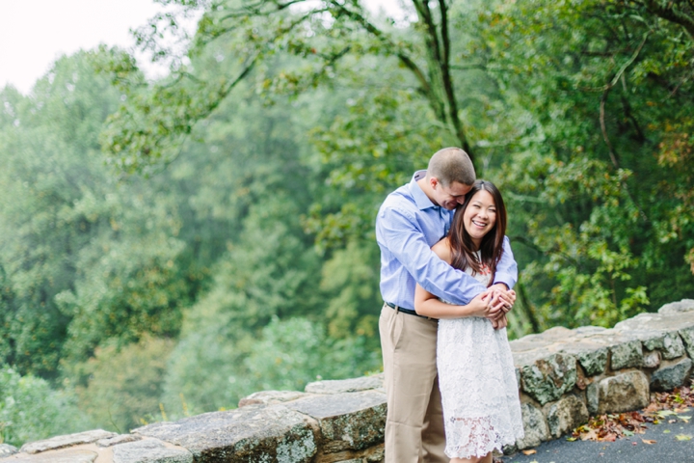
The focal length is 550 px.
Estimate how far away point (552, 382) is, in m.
3.148
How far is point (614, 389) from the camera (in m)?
3.480
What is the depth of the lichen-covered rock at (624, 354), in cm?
353.3
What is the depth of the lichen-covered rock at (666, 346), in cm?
375.8
